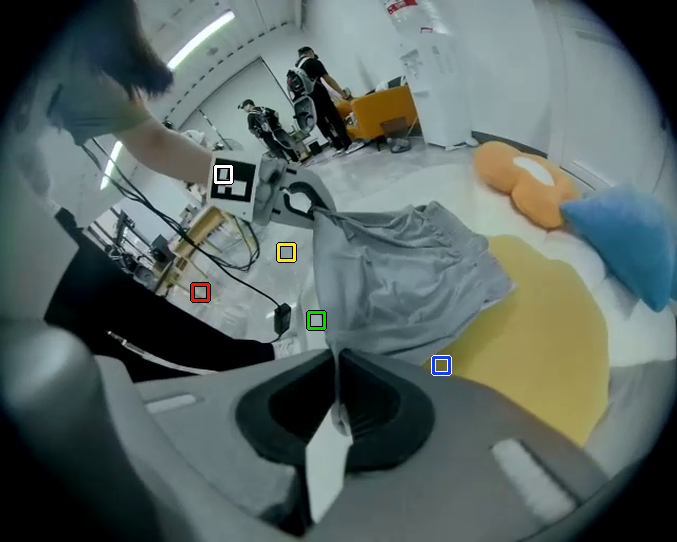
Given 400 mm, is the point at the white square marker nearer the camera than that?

yes

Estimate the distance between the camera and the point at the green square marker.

306 mm

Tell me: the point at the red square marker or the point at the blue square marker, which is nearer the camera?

the point at the blue square marker

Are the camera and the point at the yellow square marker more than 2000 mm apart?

no

